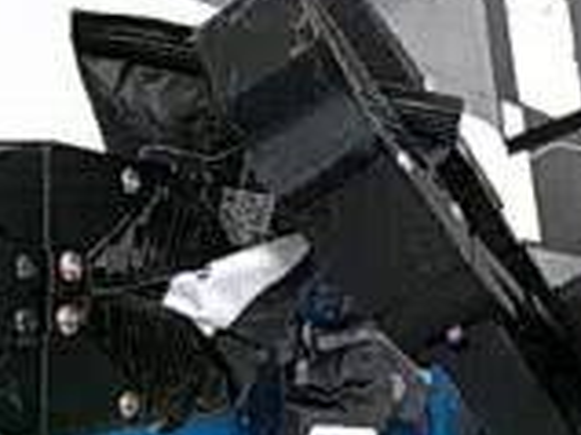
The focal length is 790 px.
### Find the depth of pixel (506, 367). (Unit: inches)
6.6 in

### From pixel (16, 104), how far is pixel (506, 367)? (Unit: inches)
14.1 in

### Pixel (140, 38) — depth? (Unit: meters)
0.185 m

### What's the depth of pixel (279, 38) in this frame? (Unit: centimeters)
15.5 cm

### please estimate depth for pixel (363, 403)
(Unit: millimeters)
463 mm

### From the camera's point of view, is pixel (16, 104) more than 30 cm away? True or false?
true

